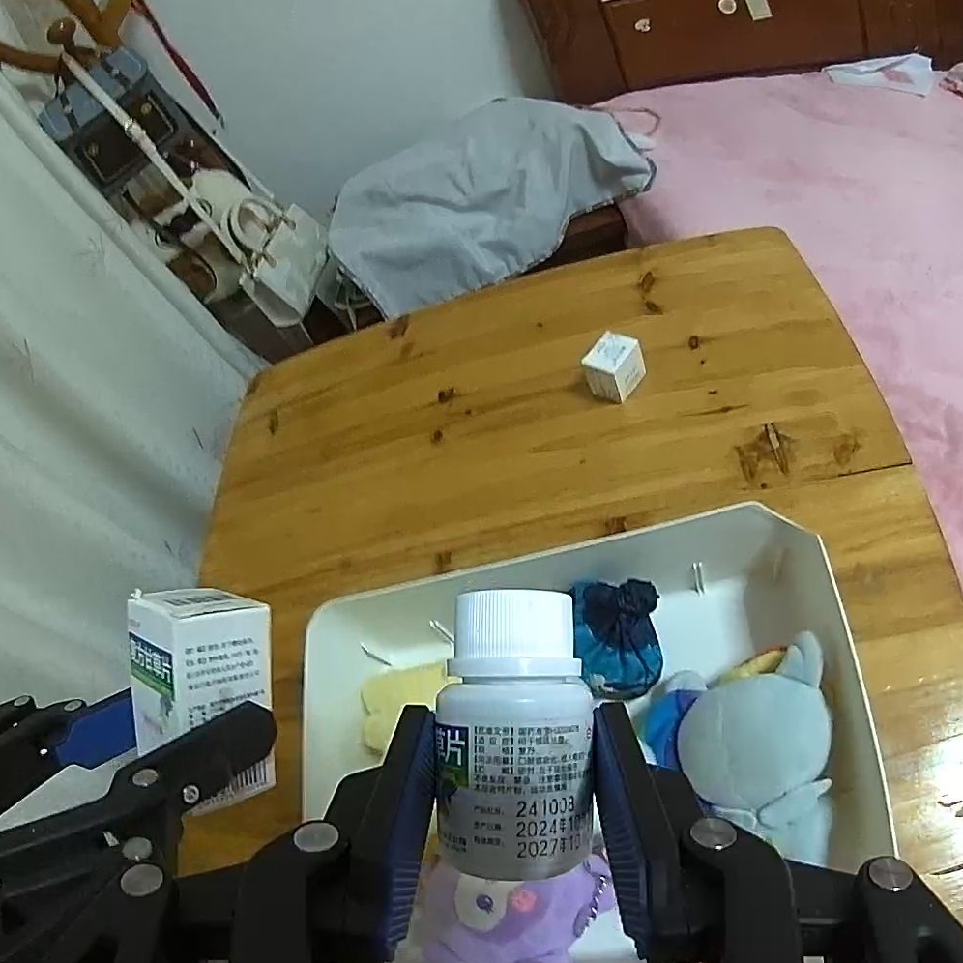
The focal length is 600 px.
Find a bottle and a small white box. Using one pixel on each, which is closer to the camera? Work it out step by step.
Bottle: pixel (514, 729), depth ≈ 10.2 cm
Small white box: pixel (616, 366), depth ≈ 44.1 cm
Depths: 10.2 < 44.1
Closer: bottle
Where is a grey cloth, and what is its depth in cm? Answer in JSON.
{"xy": [471, 205], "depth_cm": 86.6}
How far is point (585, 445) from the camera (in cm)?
46.7
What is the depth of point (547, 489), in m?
0.460
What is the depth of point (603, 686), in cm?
35.0
